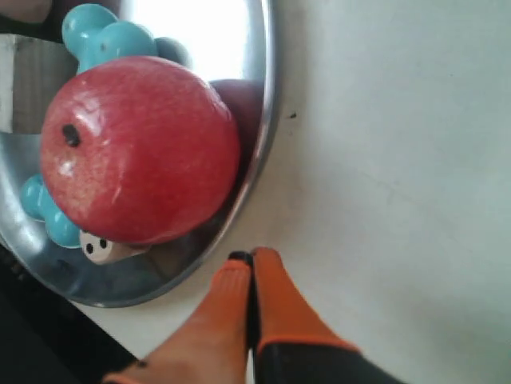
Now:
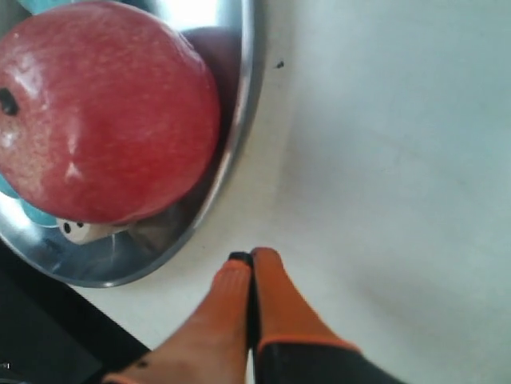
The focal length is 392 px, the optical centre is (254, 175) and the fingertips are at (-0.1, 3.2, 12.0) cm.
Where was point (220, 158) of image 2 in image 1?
[238, 192]
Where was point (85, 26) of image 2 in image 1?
[142, 79]
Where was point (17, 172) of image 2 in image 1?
[70, 194]
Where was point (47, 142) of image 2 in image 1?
[104, 170]
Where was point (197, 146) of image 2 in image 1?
[221, 180]
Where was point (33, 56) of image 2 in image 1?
[99, 100]
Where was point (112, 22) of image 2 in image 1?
[163, 76]
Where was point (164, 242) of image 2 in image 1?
[176, 267]
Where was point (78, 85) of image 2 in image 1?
[135, 126]
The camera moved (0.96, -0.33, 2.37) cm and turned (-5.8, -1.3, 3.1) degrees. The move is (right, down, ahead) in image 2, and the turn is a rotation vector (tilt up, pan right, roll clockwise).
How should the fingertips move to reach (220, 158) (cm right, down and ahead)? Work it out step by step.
Match in image 1: (238, 192)
Lens distortion: small
Without the rotation = (238, 192) rotated by (5.8, 1.3, -3.1) degrees = (247, 153)
Shift in x = 247 - 220 = 27 px
Pixels from centre = 247 - 254 = -7 px
Depth = (focal length · move right - pixels from centre · move ahead) / shift = (392 · 0.96 - (-7) · 2.37) / 27 = (376.32 - (-16.59)) / 27 = 392.91 / 27 = 14.6 cm
Right of the camera = (x - centre x) · depth / focal length = (220 - 254) · 14.6 / 392 = -1.3 cm
Down from the camera = (y - centre y) · depth / focal length = (158 - 175) · 14.6 / 392 = -0.6 cm
Offset = (right, down, depth) - fingertips = (-1.3, -0.6, 14.6) - (-0.1, 3.2, 12.0) = (-1.2, -3.8, 2.6) cm
If I closed now, would that point be between the fingertips? no
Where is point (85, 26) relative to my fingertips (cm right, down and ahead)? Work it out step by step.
Match in image 1: (142, 79)
Lens distortion: small
Without the rotation = (142, 79) rotated by (5.8, 1.3, -3.1) degrees = (142, 43)
Shift in x = 142 - 85 = 57 px
Pixels from centre = 142 - 254 = -112 px
Depth = (focal length · move right - pixels from centre · move ahead) / shift = (392 · 0.96 - (-112) · 2.37) / 57 = (376.32 - (-265.44)) / 57 = 641.76 / 57 = 11.3 cm
Right of the camera = (x - centre x) · depth / focal length = (85 - 254) · 11.3 / 392 = -4.9 cm
Down from the camera = (y - centre y) · depth / focal length = (26 - 175) · 11.3 / 392 = -4.3 cm
Offset = (right, down, depth) - fingertips = (-4.9, -4.3, 11.3) - (-0.1, 3.2, 12.0) = (-4.8, -7.5, -0.7) cm
If I closed now, would that point be between the fingertips? no
